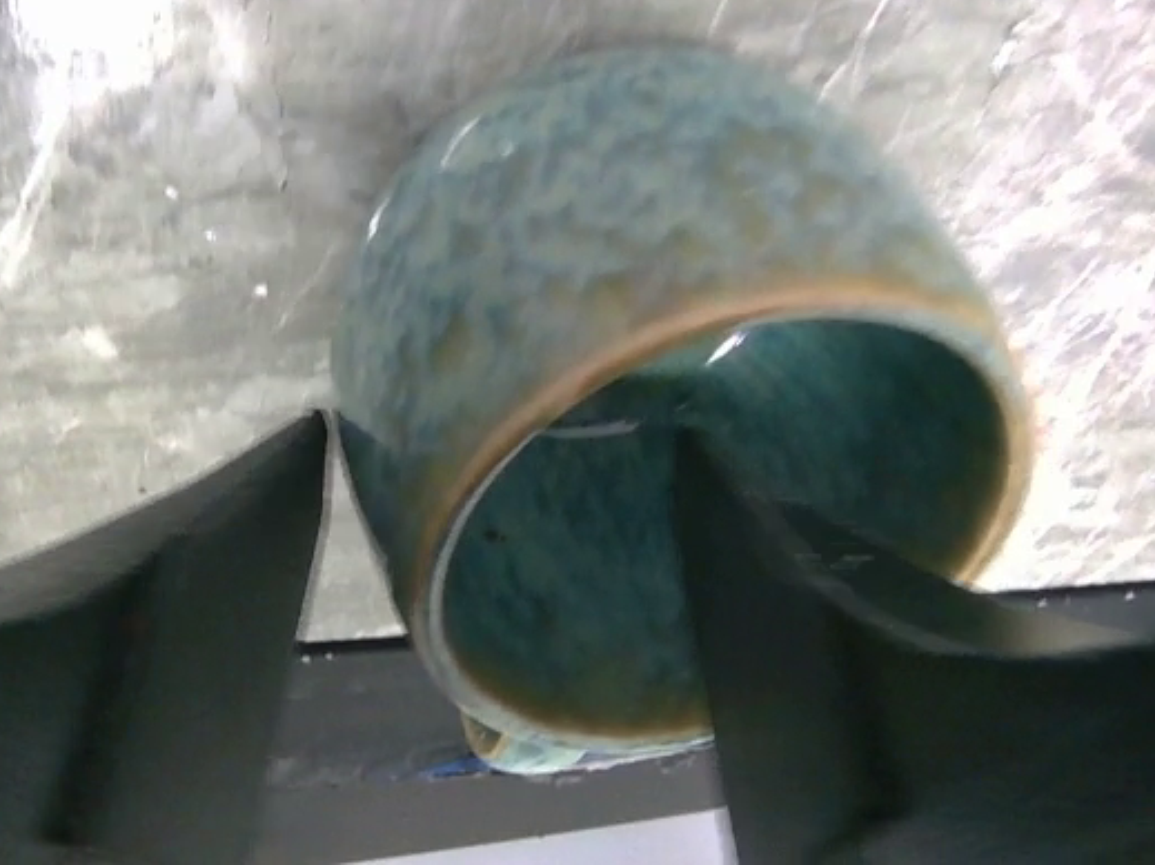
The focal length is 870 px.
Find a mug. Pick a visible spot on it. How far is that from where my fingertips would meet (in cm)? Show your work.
Where the fingertips would meet: pixel (498, 440), depth ≈ 14.9 cm
Mug: pixel (648, 221), depth ≈ 10.2 cm
Ahead = object depth - fingertip depth = 10.2 - 14.9 = -4.7 cm
Right of the fingertips ≈ 1.9 cm
Down from the fingertips ≈ -3.1 cm
Distance = sqrt(ahead^2 + right^2 + down^2) = sqrt((-4.7)^2 + 1.9^2 + (-3.1)^2) = 5.9 cm
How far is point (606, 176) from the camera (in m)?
0.108
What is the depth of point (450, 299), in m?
0.110
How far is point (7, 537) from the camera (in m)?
0.201
